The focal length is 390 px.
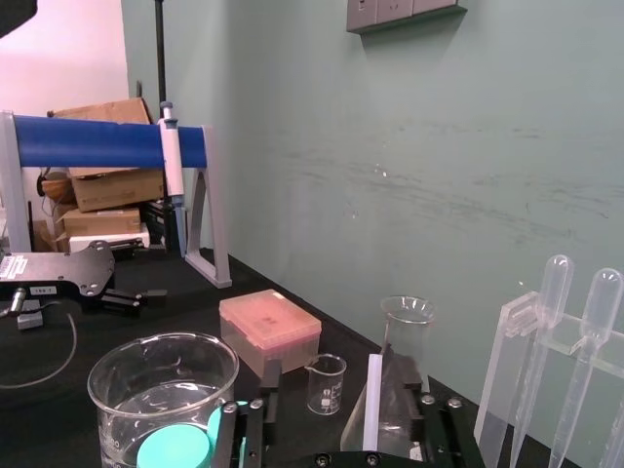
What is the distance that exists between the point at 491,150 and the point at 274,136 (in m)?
0.675

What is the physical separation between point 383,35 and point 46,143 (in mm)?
640

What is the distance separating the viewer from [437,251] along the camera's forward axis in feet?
2.467

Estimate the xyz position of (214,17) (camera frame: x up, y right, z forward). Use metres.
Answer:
(0.783, -0.354, 1.335)

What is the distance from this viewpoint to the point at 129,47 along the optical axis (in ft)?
7.367

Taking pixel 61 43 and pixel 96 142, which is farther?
pixel 61 43

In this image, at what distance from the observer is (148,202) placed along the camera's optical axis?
1.839 meters

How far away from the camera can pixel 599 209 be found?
0.533 meters

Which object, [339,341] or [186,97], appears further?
[186,97]

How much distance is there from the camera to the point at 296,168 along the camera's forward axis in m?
1.076

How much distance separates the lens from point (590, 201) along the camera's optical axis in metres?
0.540

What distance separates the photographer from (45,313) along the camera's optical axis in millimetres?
549

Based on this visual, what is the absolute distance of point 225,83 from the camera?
133.8cm

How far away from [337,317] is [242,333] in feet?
1.943

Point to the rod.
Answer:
[373, 414]

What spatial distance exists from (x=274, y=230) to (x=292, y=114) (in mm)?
360

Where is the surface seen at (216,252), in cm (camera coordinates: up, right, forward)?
(-2.1, -17.3, 66.9)

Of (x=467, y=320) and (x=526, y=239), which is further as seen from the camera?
(x=467, y=320)
